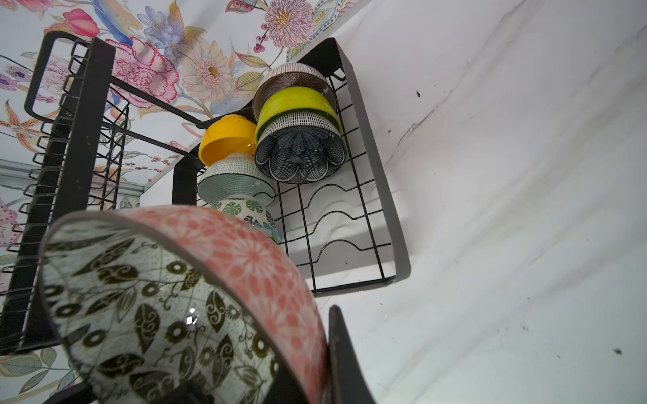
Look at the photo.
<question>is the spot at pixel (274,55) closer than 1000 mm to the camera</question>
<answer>yes</answer>
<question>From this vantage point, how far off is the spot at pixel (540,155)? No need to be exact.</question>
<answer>208 mm</answer>
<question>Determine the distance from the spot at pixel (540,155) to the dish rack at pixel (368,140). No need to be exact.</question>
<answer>155 mm</answer>
